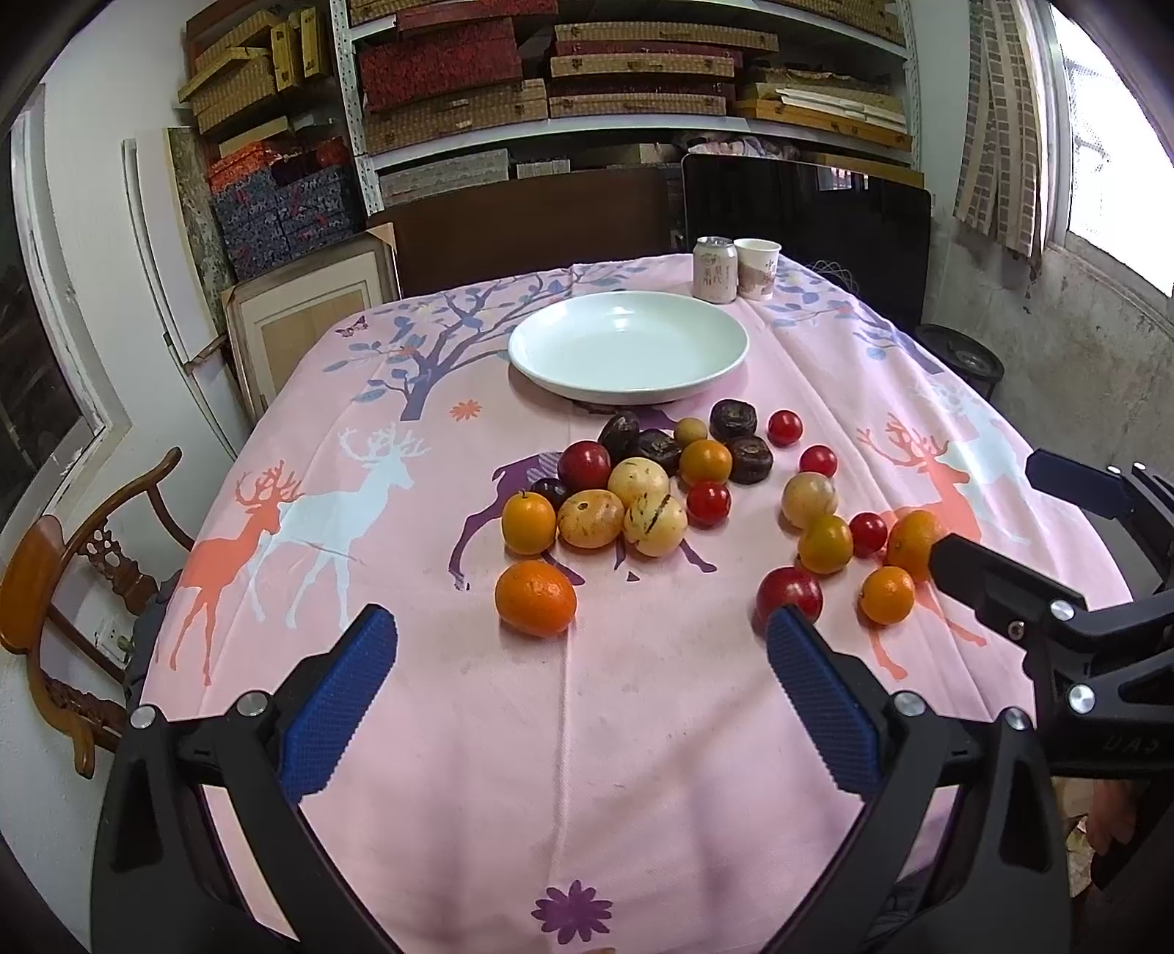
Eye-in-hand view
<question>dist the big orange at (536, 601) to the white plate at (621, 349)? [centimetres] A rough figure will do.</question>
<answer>Straight line: 34 cm.</answer>
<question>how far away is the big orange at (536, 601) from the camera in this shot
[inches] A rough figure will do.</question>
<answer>That's 9 in.</answer>
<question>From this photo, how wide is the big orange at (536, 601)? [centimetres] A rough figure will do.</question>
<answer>Around 5 cm, I'd say.</answer>
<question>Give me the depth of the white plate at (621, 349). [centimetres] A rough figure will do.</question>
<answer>I'd estimate 49 cm.</answer>
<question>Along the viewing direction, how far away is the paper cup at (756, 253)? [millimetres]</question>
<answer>Close to 544 mm.</answer>
